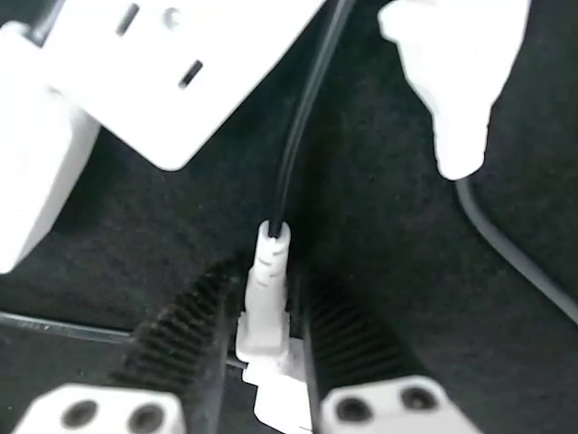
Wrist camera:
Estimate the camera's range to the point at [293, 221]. Approx. 4.3 inches
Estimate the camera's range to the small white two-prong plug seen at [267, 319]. Approx. 4.5 inches
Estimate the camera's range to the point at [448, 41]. Approx. 2.7 inches
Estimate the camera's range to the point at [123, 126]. Approx. 2.9 inches
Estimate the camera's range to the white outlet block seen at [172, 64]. Approx. 2.7 inches
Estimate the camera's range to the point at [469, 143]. Approx. 3.3 inches
